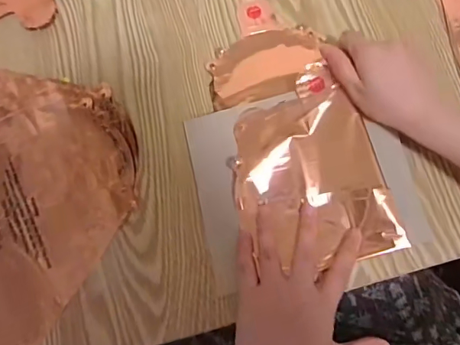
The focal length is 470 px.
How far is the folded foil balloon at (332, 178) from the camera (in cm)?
42.4
